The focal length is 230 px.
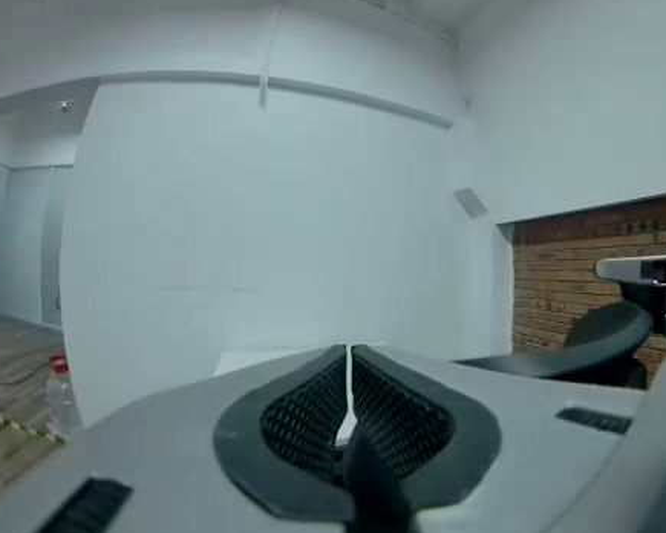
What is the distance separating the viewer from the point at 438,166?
1.317 m

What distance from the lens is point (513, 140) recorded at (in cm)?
104.6

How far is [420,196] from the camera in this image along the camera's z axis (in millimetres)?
1285

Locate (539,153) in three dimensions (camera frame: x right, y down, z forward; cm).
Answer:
(114.7, -58.7, 90.9)

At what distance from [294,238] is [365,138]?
2.289 feet

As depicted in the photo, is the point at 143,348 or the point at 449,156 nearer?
the point at 143,348

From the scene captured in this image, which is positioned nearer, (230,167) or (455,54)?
(230,167)

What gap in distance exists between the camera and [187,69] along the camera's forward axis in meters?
0.863

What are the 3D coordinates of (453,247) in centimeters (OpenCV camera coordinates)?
(77.1, -10.8, 136.5)

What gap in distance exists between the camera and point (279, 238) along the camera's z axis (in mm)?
1096

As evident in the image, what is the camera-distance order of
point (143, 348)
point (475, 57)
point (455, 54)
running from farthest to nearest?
point (455, 54), point (475, 57), point (143, 348)

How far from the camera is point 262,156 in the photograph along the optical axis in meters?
1.051

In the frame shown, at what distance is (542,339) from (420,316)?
80.6cm

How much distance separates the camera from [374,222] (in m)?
1.216

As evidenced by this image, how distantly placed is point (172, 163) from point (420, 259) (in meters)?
1.428

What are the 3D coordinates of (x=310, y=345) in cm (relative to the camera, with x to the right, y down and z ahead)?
(-11.6, 39.9, 115.8)

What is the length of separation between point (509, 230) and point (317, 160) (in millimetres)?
1326

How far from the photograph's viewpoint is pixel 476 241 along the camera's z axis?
1.371m

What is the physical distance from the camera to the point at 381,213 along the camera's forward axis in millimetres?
1225

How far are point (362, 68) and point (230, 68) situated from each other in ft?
2.583

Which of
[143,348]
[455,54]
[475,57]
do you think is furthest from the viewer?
[455,54]

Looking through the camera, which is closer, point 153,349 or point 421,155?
point 153,349

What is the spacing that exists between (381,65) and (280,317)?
164.4 cm
